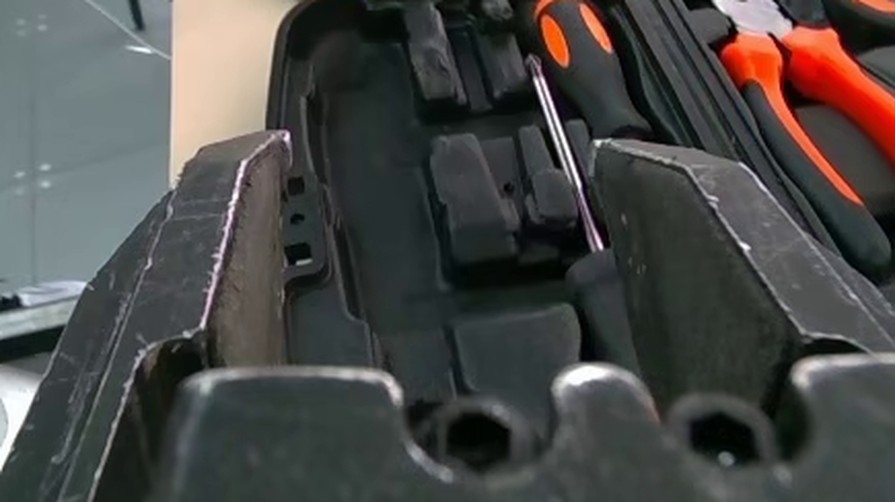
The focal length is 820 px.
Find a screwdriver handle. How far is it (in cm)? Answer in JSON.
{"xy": [583, 64], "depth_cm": 29.7}
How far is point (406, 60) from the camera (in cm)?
32.8
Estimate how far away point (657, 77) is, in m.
0.29
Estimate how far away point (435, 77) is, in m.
0.30
